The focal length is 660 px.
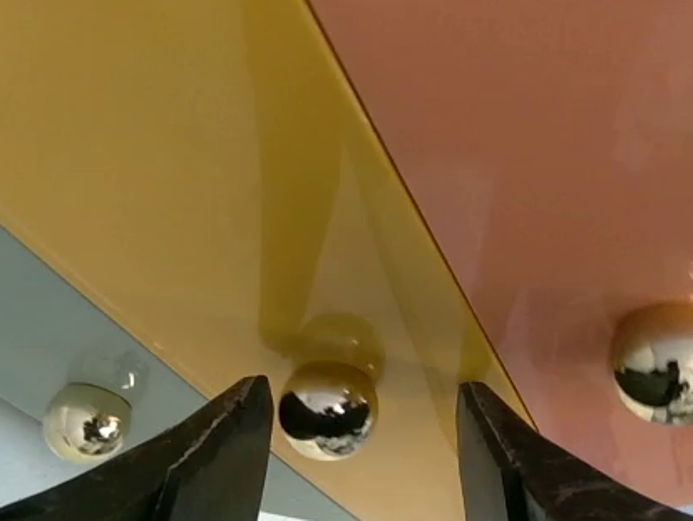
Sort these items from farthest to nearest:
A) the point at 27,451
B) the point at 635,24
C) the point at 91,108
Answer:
1. the point at 27,451
2. the point at 91,108
3. the point at 635,24

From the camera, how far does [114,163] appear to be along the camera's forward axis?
0.394ft

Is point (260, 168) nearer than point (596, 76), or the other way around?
point (596, 76)

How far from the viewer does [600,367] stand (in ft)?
0.421

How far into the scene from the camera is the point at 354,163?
4.40 inches

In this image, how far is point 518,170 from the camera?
0.346 feet

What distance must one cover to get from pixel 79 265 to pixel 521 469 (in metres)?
0.100

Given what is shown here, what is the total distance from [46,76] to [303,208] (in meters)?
0.046

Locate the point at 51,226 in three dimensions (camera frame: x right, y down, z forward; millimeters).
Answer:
(-58, -6, 134)

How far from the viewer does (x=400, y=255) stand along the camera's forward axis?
0.123 meters

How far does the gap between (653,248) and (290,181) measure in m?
0.063

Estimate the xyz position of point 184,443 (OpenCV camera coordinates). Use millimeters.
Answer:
(-25, 29, 102)

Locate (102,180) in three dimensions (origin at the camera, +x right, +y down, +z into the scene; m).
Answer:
(-0.044, -0.014, 0.123)

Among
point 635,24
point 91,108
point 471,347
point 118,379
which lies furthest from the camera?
point 118,379

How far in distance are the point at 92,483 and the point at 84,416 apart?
3.87 inches

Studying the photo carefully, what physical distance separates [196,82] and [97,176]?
0.097 feet

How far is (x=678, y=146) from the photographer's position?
98mm

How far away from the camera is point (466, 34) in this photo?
95 millimetres

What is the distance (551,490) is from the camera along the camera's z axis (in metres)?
0.080

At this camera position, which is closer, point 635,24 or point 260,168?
point 635,24

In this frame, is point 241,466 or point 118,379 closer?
point 241,466

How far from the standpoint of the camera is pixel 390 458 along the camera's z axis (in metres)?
0.176

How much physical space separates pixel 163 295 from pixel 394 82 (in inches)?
2.80
